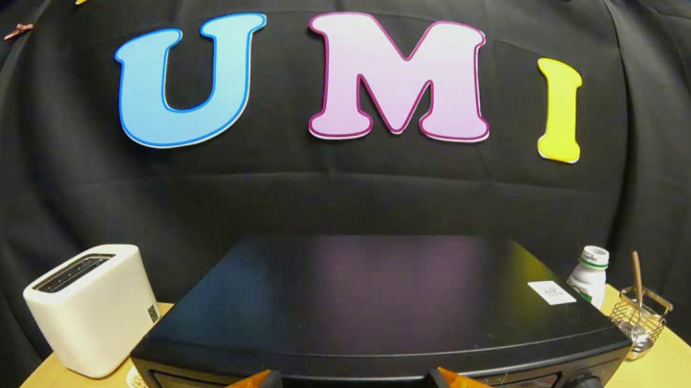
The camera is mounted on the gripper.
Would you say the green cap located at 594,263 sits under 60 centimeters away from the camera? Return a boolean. true
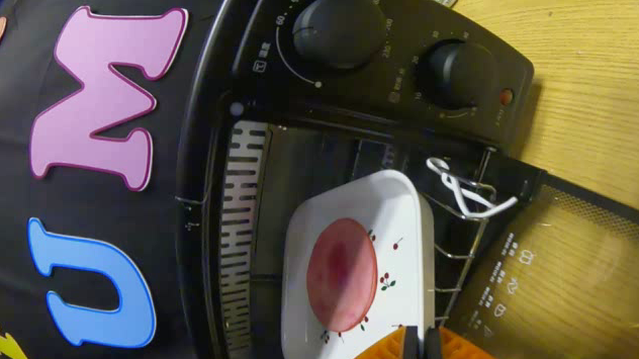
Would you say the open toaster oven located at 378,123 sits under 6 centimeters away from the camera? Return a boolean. false
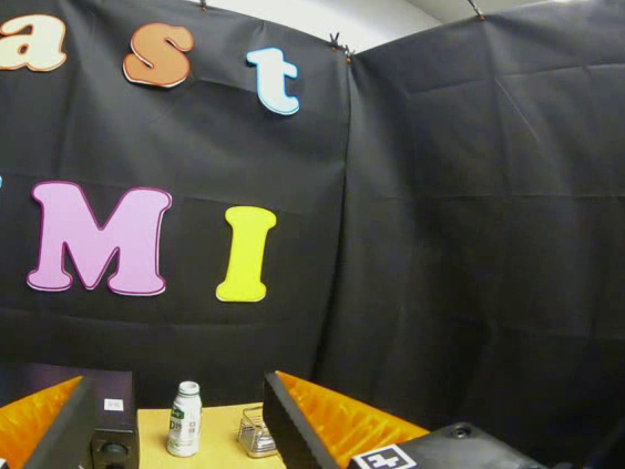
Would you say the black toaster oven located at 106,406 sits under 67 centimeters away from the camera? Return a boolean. true
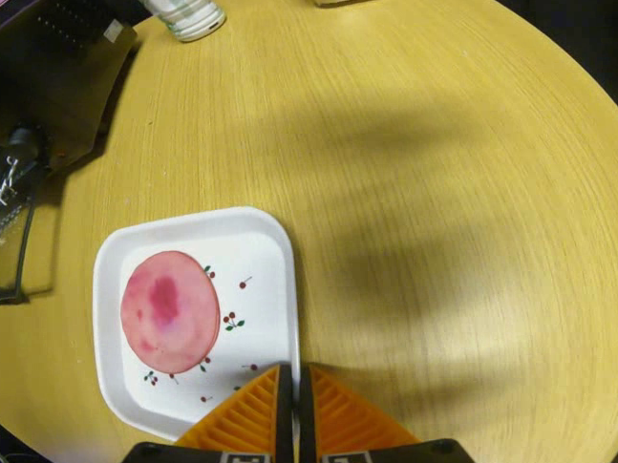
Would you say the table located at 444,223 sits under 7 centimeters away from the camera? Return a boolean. false
